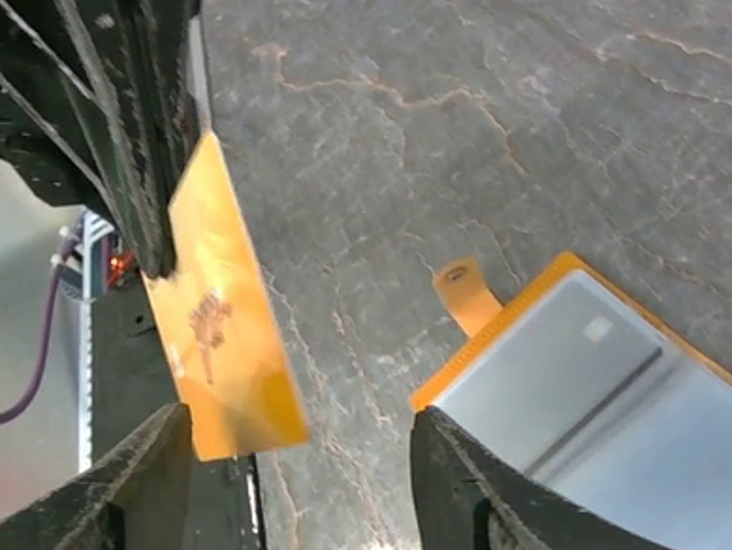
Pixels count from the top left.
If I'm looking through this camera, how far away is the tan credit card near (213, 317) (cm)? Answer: approximately 14.5 cm
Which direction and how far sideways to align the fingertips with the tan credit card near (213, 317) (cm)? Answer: left by 1.6 cm
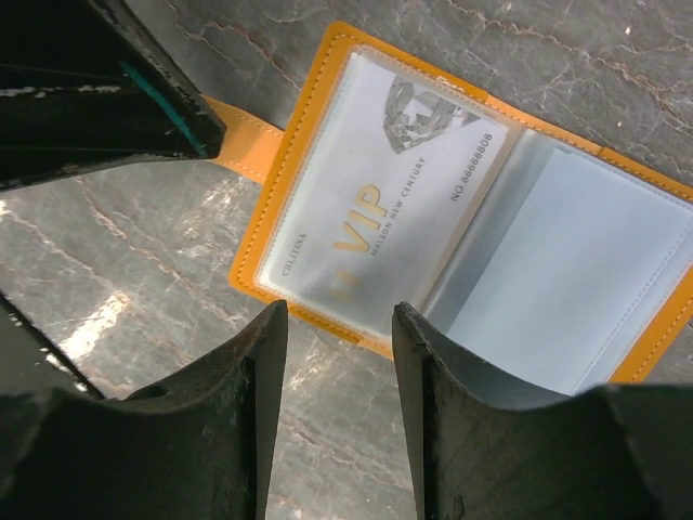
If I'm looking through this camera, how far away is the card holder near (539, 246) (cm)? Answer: approximately 15.0 cm
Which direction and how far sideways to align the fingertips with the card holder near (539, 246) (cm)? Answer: right by 7.2 cm
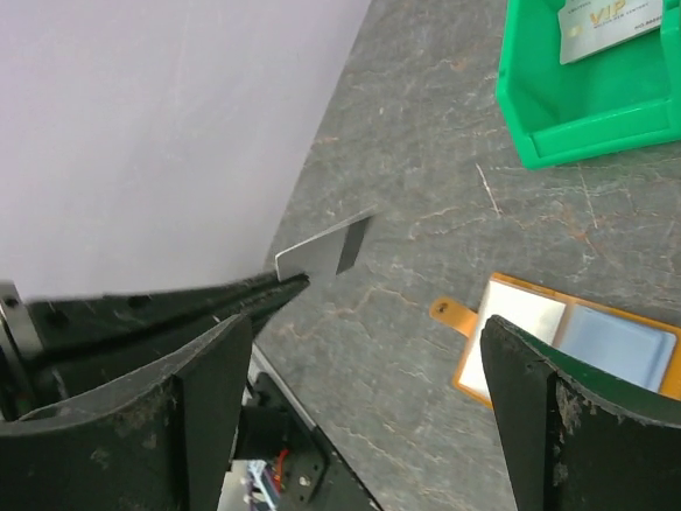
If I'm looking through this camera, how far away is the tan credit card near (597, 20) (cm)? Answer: approximately 35.6 cm
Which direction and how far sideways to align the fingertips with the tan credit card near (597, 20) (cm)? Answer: right by 18.4 cm
